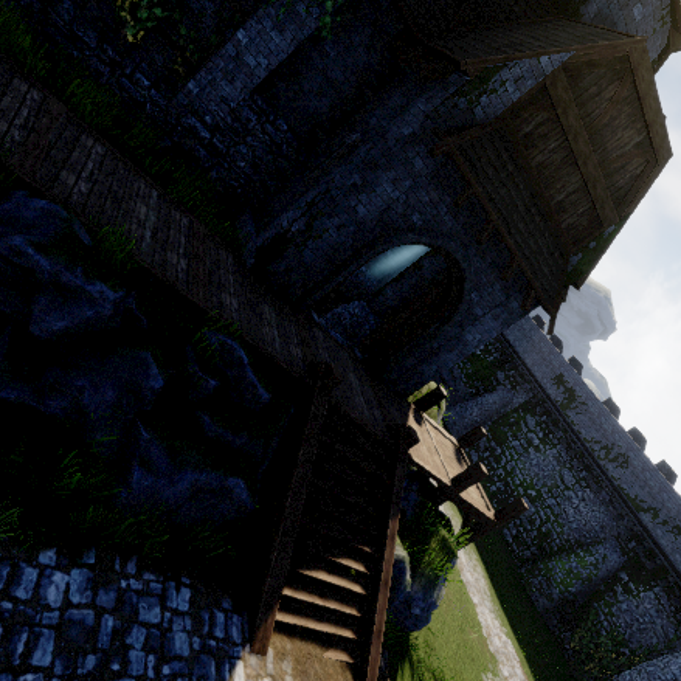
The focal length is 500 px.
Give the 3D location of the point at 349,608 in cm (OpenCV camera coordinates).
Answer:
(20, 508, 938)

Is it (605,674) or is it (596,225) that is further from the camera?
(605,674)

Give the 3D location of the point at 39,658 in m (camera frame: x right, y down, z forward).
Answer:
(-3.05, 3.24, 5.20)

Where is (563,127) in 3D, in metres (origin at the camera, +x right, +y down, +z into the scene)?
(4.73, -4.48, 10.27)

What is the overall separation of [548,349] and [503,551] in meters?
15.9

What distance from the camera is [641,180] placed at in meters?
11.6

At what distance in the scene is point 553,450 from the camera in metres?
33.9

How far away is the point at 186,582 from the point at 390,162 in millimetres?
8228

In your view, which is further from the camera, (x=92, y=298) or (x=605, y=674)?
(x=605, y=674)

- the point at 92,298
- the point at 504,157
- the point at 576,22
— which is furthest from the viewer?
the point at 576,22

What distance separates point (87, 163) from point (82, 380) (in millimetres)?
3752

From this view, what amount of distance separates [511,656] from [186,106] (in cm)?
2307

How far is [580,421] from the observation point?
33.3 m

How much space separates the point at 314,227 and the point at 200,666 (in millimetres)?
7850

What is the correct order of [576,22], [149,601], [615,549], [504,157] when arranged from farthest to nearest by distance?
[615,549], [576,22], [504,157], [149,601]

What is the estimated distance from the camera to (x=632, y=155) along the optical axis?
1109 cm

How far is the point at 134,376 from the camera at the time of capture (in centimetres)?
665

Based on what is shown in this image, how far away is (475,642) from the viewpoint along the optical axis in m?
18.3

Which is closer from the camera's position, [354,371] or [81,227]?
[81,227]

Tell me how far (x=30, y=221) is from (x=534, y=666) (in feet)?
85.3

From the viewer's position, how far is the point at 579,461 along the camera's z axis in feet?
106

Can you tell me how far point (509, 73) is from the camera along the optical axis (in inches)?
368

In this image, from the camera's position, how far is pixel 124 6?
388 inches
